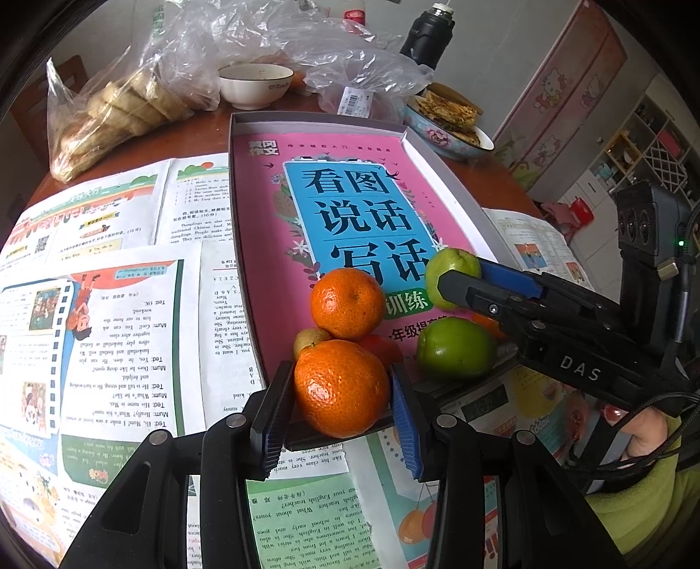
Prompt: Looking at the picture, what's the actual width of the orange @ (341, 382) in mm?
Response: The orange @ (341, 382): about 38 millimetres.

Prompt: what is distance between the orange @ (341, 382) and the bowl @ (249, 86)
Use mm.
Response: It comes to 362 millimetres.

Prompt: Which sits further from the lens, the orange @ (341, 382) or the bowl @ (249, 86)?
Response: Looks like the bowl.

